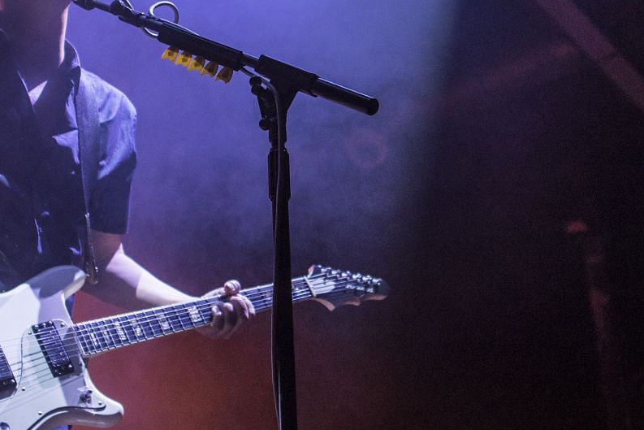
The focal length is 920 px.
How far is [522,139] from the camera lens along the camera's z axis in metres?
7.80

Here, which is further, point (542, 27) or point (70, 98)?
point (542, 27)

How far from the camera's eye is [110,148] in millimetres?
2640

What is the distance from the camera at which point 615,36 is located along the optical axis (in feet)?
20.4

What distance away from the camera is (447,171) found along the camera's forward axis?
25.6ft

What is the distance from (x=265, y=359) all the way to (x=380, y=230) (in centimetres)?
136

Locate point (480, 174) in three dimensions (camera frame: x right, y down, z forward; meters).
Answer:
(1.38, -0.36, 7.95)

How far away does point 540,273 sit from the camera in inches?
313

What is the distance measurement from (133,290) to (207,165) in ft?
13.3

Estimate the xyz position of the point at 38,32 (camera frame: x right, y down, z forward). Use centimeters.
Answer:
(-76, -49, 249)

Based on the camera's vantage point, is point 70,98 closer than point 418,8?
Yes

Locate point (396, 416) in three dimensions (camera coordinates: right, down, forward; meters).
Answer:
(0.62, 1.63, 7.59)

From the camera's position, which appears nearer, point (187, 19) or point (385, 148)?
point (187, 19)

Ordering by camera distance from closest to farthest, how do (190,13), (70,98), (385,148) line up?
1. (70,98)
2. (190,13)
3. (385,148)

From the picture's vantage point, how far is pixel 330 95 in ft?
6.57

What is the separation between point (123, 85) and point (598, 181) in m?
4.15

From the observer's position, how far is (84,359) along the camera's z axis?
2233 millimetres

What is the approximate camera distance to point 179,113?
254 inches

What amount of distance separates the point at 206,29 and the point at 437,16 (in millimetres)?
1602

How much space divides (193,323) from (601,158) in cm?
616

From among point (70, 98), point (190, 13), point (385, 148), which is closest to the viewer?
point (70, 98)

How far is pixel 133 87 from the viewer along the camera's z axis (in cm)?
631

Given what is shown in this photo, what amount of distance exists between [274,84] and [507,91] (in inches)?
221
